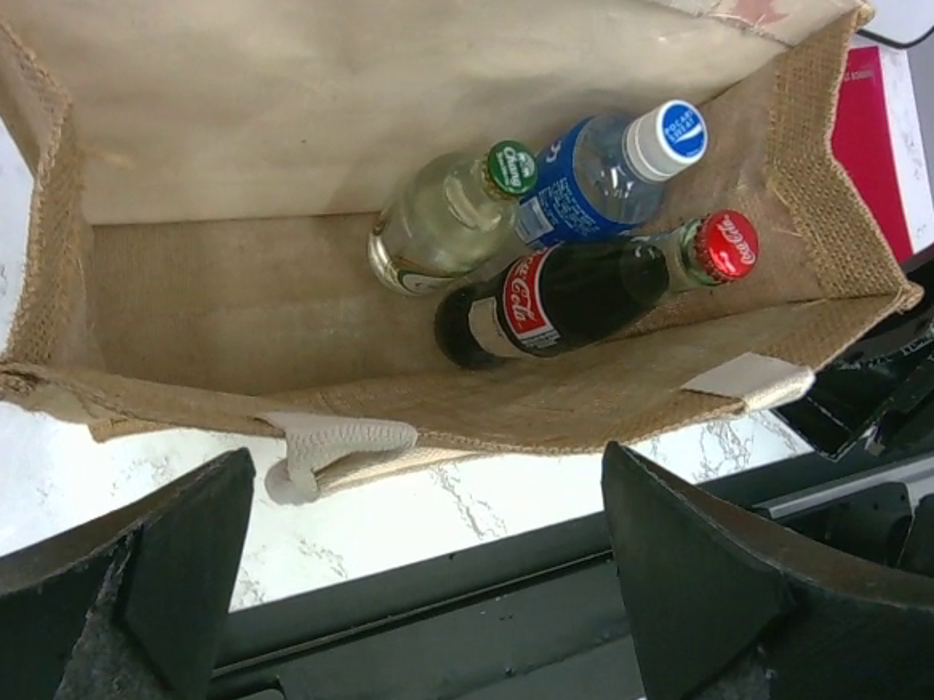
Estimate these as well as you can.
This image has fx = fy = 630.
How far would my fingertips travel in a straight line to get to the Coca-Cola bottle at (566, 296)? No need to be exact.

roughly 18 centimetres

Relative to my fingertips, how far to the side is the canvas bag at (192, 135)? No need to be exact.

About 12 centimetres left, I think.

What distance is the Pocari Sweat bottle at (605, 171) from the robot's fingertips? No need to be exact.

22 centimetres in a straight line.

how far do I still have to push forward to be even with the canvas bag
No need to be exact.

22 centimetres more.

